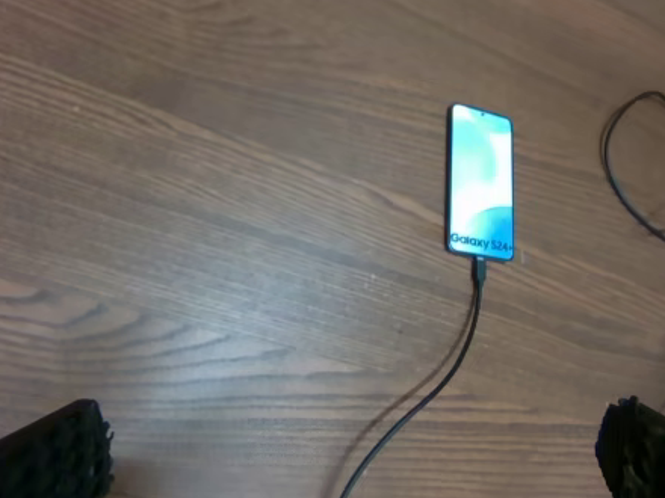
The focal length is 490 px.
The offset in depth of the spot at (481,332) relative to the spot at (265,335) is 7 centimetres.
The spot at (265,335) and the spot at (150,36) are 26 centimetres apart.
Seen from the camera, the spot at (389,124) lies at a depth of 47 centimetres.
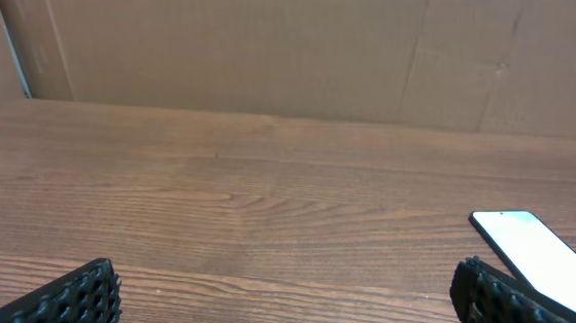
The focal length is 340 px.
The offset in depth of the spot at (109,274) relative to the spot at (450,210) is -31 centimetres.
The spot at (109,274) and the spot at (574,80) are 72 centimetres apart.
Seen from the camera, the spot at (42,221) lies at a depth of 34 centimetres.
